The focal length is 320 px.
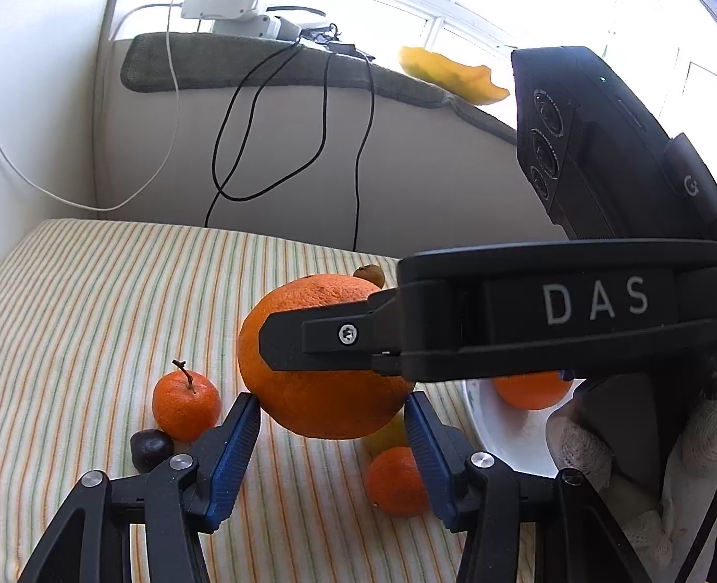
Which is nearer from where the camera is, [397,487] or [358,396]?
[358,396]

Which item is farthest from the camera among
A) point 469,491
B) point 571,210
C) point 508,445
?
point 508,445

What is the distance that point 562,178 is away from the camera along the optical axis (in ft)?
0.293

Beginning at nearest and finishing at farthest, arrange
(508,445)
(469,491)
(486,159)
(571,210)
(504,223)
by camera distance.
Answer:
(469,491)
(571,210)
(508,445)
(486,159)
(504,223)

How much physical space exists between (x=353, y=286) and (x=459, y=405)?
0.150 metres

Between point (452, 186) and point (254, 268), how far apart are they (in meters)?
0.338

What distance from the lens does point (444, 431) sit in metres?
0.090

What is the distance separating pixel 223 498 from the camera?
2.53 inches

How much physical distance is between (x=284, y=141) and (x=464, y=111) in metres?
0.248

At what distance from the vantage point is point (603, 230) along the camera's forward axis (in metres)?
0.073

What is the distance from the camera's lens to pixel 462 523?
0.194 feet

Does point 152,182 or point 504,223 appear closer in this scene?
point 152,182

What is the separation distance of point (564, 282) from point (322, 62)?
38.3 cm

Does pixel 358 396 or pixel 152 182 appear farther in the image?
pixel 152 182

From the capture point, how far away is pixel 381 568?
0.372 ft

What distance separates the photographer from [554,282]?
4.7cm

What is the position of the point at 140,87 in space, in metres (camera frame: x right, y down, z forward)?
(-0.253, -0.256, 0.261)

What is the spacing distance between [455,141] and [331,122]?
17.8 centimetres

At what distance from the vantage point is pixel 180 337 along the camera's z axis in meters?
0.182

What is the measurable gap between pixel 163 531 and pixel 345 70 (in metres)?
0.420

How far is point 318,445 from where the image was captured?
161mm

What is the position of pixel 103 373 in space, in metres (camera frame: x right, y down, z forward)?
(-0.149, 0.045, 0.140)

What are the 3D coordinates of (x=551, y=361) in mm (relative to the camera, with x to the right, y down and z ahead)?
(32, 11, 45)
